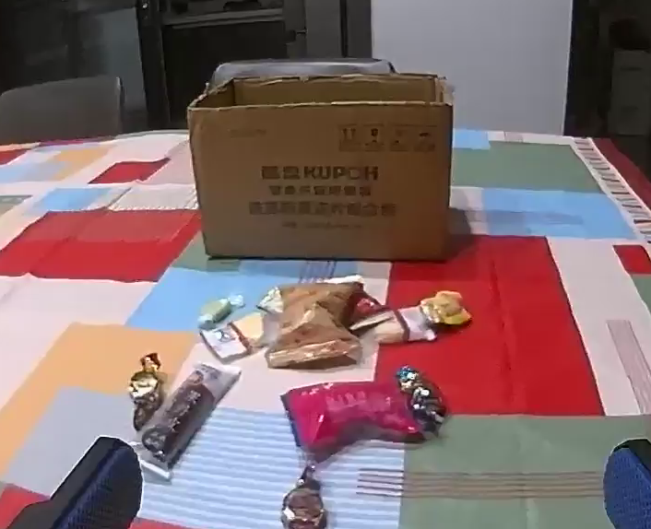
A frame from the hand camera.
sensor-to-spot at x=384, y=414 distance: 33 cm.
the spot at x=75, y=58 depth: 190 cm.
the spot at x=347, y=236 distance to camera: 52 cm.
